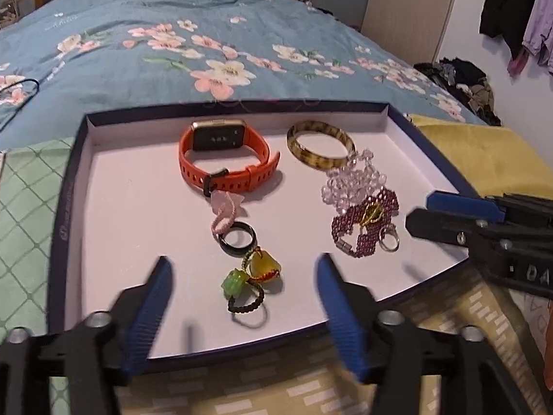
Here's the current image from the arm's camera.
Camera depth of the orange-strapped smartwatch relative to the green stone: farther.
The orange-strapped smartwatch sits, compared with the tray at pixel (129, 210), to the right in the photo.
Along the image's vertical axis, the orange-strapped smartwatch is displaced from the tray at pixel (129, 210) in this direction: up.
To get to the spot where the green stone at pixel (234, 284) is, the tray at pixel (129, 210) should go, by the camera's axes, 0.070 meters to the right, 0.034 meters down and 0.039 meters back.
